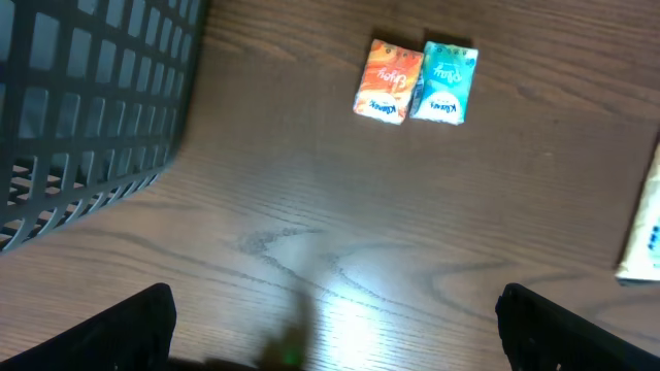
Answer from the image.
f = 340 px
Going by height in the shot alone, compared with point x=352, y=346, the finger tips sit higher.
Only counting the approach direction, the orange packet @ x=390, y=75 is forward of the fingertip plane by 27.5 centimeters.
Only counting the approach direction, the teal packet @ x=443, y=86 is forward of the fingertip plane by 26.5 centimeters.
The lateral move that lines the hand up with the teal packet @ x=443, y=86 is 10.8 centimeters right.
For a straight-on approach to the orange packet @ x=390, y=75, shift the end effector 5.7 centimeters right and 2.5 centimeters up.
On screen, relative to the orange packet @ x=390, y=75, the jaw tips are lower.
